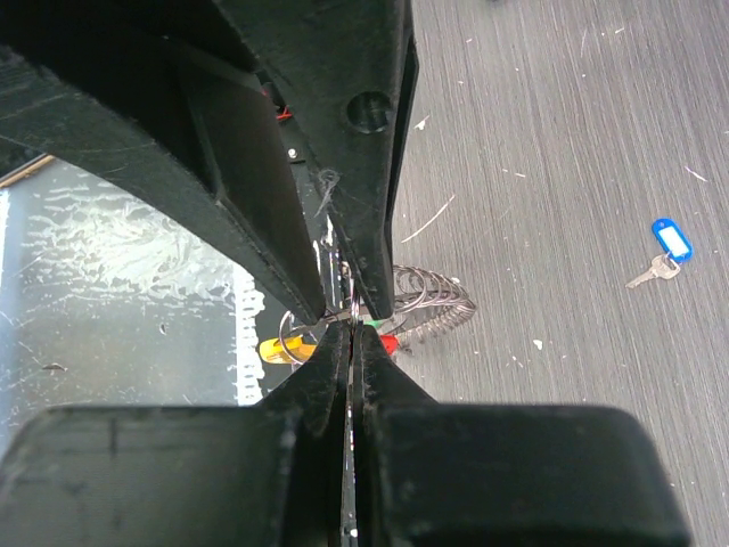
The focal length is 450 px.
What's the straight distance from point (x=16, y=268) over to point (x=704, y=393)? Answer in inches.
approx 32.0 in

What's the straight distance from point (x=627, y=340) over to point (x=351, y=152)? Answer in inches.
approx 18.0 in

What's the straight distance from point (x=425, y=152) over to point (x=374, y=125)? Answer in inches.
approx 18.2 in

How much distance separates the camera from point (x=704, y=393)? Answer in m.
That's 0.420 m.

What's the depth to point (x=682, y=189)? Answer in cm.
Roughly 45.8 cm.

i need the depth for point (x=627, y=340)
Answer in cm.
Approximately 44.1 cm.

